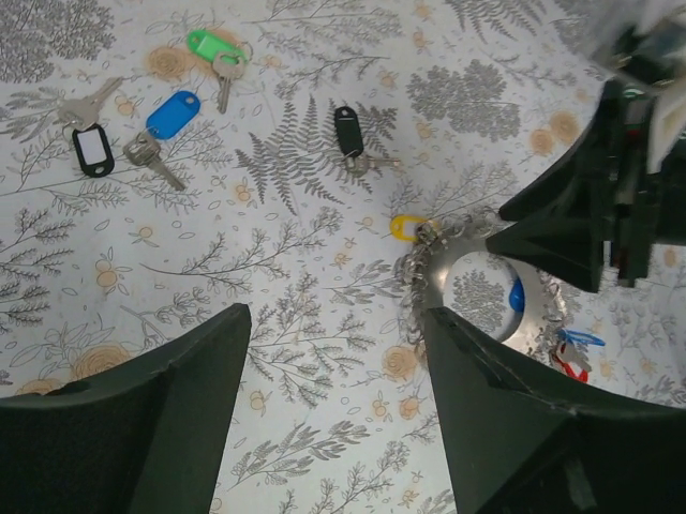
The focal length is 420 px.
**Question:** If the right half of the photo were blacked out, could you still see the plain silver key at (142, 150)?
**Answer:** Yes.

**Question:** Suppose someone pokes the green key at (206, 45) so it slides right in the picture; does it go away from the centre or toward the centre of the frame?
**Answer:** Toward the centre.

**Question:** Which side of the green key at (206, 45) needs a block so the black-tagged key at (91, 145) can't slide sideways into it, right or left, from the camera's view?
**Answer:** Left.

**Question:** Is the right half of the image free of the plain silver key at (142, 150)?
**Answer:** Yes.

